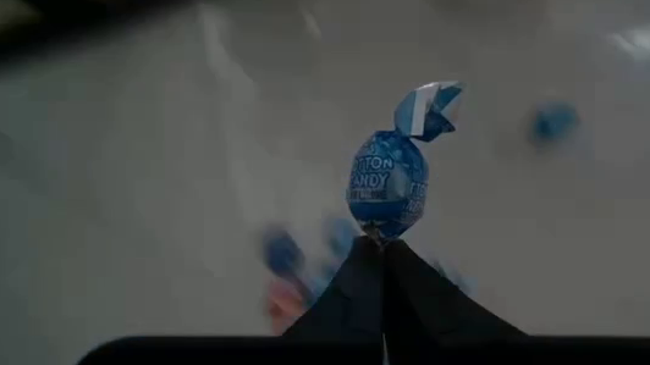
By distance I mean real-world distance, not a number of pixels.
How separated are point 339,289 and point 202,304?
19.5 centimetres

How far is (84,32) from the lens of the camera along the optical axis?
0.43m

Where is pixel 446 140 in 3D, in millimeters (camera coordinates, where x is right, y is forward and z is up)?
(82, 264, 28)

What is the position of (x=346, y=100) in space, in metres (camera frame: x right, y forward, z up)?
(0.017, 0.303, 0.062)

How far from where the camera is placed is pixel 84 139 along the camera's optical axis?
0.34 m

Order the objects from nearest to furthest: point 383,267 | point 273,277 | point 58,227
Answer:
point 383,267, point 273,277, point 58,227

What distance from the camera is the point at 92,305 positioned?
261 mm

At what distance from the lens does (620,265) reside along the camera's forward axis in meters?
0.20

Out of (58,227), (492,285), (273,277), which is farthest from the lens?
(58,227)

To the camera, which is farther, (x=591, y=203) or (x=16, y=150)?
(x=16, y=150)

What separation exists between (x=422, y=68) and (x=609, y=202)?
0.16 m

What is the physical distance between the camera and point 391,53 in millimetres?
318

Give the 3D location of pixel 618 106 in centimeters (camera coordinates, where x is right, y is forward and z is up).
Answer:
(19.2, 24.8, 5.0)

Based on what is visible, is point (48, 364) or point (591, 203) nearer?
point (591, 203)

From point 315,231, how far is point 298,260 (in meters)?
0.02

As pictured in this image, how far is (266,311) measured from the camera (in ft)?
0.76

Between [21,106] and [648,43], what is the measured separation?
0.53 m

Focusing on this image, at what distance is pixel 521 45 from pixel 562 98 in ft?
0.19

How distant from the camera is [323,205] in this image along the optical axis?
26.1 cm

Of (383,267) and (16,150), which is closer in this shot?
(383,267)

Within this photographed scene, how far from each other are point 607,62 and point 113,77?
413 mm

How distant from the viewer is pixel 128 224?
0.948 feet

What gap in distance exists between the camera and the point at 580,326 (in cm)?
19.1
